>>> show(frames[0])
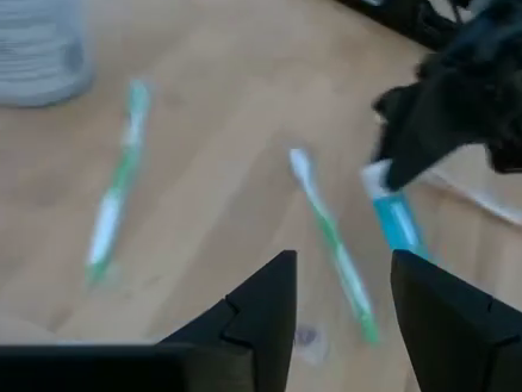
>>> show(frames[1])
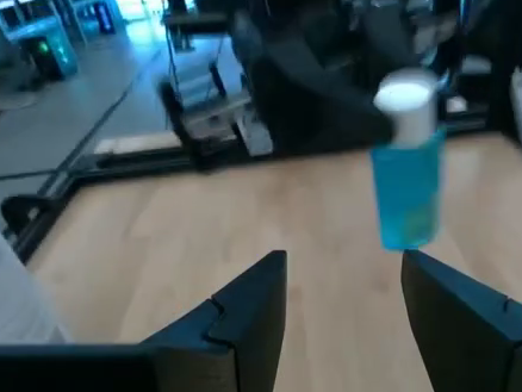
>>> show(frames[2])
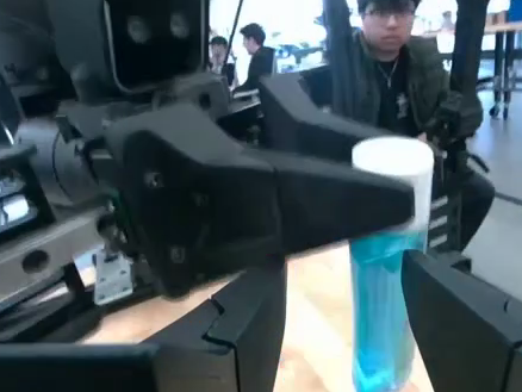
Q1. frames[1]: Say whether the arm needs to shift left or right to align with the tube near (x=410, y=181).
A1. right

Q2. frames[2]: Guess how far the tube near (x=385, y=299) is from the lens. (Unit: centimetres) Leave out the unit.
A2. 11.5

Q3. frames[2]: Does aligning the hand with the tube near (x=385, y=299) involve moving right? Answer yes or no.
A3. Yes.

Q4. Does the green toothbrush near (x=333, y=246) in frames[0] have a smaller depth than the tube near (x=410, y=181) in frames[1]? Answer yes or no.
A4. No.

